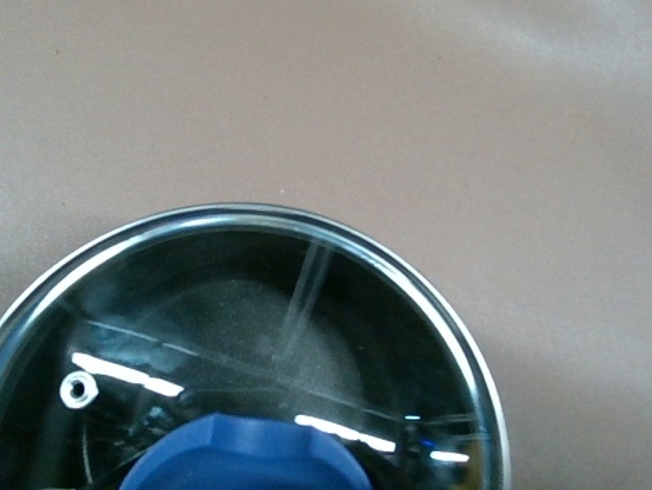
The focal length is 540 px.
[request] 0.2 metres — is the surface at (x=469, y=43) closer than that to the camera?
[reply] No.
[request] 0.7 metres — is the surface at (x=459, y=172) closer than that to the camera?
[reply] Yes.
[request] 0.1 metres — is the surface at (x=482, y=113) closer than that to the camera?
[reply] No.
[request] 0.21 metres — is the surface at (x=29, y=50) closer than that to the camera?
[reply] No.
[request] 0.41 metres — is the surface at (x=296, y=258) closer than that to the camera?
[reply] Yes.
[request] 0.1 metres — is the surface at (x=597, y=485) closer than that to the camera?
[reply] No.
